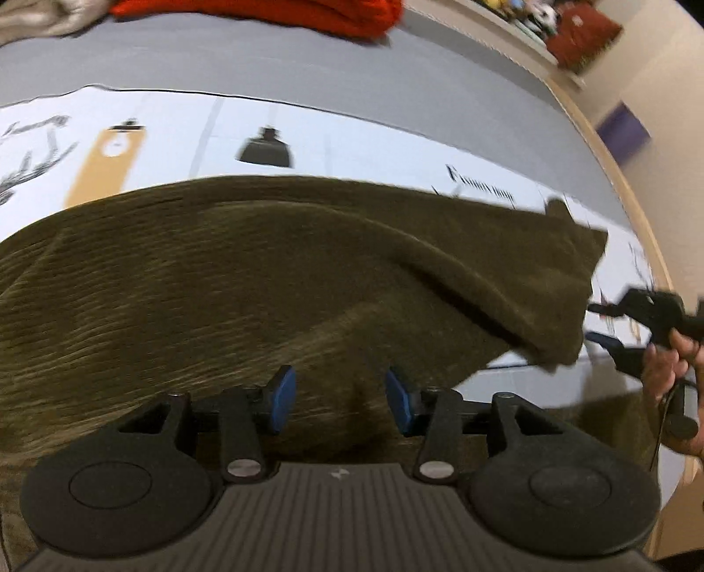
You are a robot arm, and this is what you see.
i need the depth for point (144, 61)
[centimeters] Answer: 32.5 cm
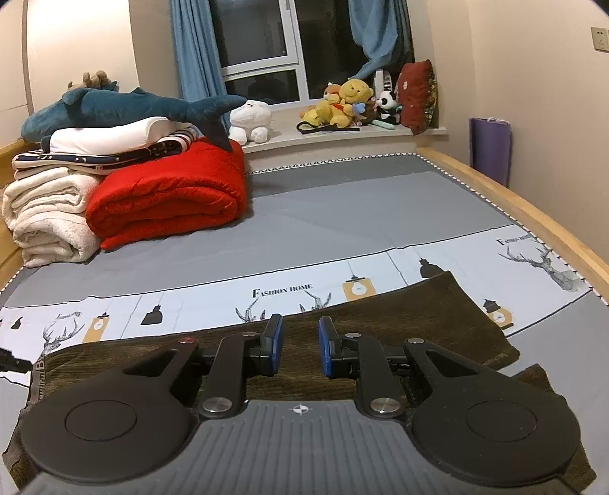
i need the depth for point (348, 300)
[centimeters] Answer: 53.4 cm
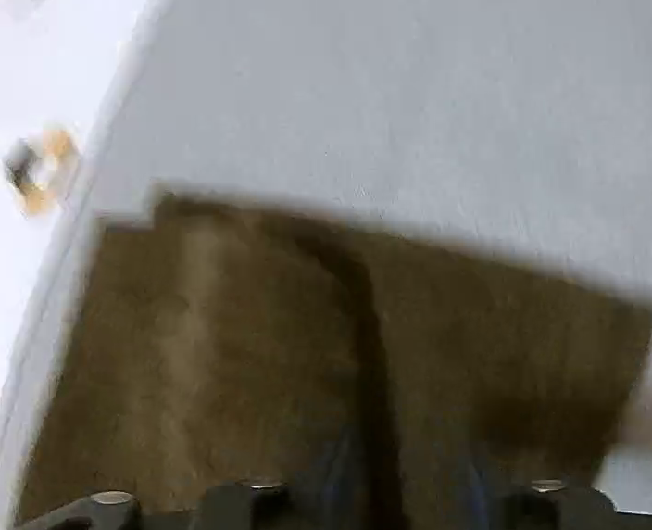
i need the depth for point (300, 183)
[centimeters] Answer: 29.3 cm
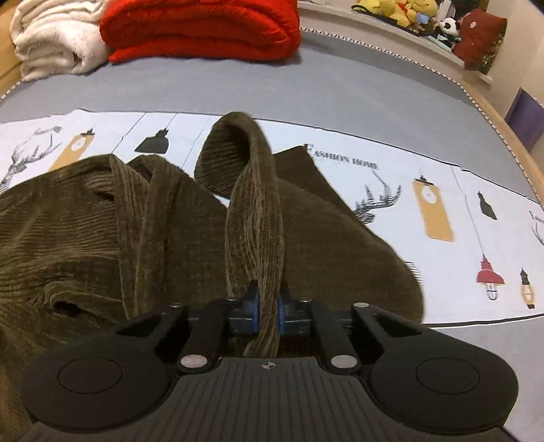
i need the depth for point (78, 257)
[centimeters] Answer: 19.8 cm
